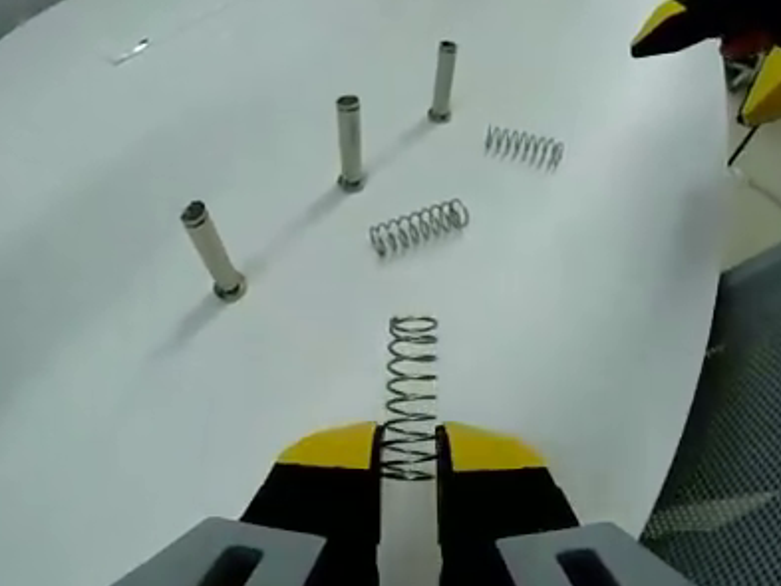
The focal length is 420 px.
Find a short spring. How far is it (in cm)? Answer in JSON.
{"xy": [509, 144], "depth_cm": 27.7}
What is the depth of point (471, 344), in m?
0.19
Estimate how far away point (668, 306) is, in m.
0.20
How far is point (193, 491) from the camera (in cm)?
13.2
